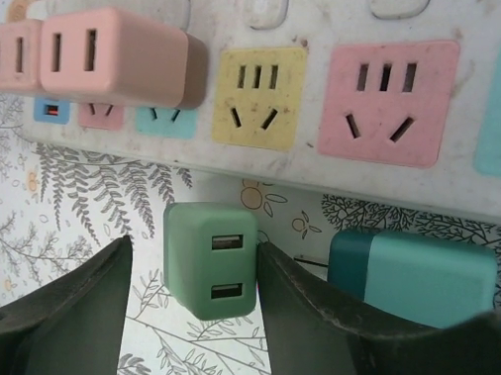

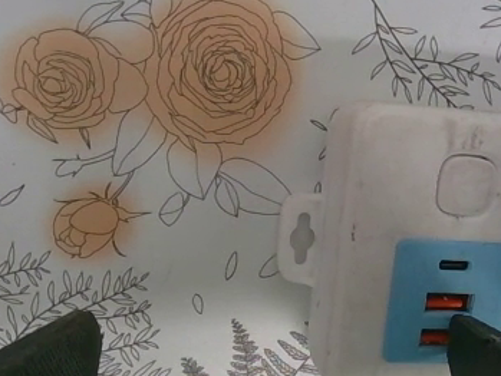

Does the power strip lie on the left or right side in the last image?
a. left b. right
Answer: b
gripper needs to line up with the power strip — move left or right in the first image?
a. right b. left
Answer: a
